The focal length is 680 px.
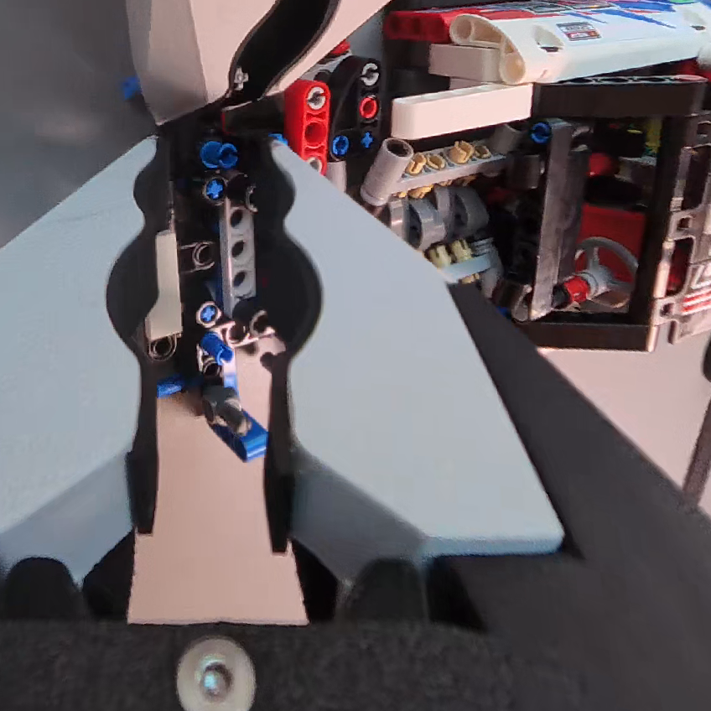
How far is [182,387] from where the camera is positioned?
6.95 inches

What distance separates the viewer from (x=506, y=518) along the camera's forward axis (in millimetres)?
74

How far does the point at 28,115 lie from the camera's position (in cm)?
13.0

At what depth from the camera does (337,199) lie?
0.111 m

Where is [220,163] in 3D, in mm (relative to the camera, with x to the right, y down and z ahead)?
(-30, -43, 141)

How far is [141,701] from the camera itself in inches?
2.08

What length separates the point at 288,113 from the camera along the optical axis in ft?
0.480

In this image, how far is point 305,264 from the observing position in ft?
0.324

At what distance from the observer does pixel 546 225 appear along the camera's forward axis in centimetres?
17.8

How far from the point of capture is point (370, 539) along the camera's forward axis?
75 mm

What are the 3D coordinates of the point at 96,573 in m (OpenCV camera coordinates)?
(-0.074, 0.058, 0.195)
